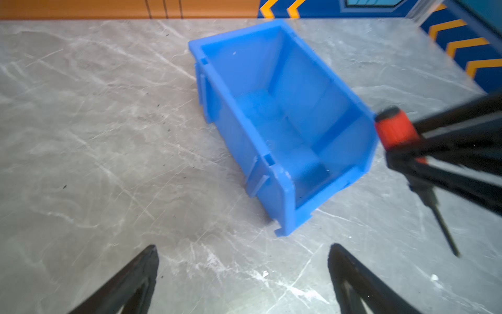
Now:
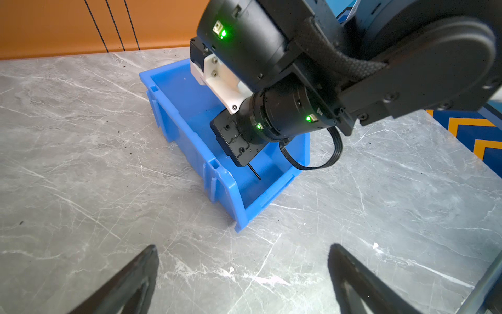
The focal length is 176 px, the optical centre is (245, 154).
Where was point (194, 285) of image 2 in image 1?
[226, 283]
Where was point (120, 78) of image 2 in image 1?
[162, 47]
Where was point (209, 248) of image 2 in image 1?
[242, 245]
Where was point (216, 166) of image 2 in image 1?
[271, 162]
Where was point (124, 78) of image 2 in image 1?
[166, 48]
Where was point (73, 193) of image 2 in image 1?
[112, 164]
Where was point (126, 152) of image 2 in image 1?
[165, 128]
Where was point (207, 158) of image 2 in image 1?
[262, 151]
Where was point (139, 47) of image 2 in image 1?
[182, 15]
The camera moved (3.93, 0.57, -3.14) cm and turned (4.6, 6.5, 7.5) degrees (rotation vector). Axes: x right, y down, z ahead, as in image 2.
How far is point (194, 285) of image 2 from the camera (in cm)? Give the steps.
Match in image 1: (226, 283)
Lens distortion: small, but non-square pixels can throw off triangulation
Estimated depth ≈ 22.9 cm
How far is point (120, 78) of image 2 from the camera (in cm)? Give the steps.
Match in image 1: (162, 47)
Lens distortion: small, but non-square pixels can throw off triangulation
Estimated depth ≈ 38.6 cm
